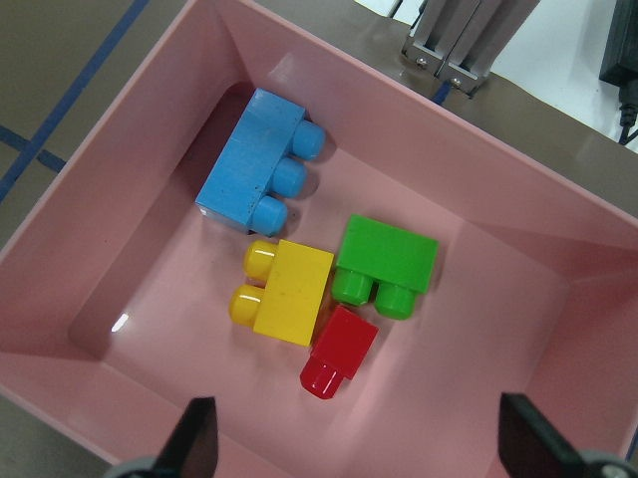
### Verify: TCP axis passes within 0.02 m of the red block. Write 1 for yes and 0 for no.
0

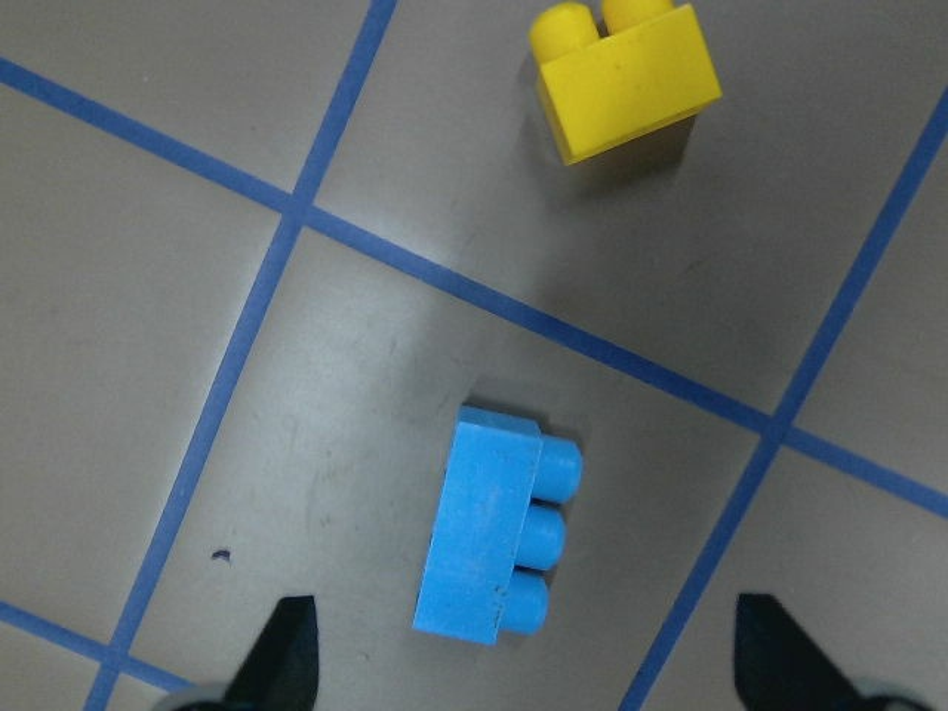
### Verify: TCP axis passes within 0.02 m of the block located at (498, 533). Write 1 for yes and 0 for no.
0

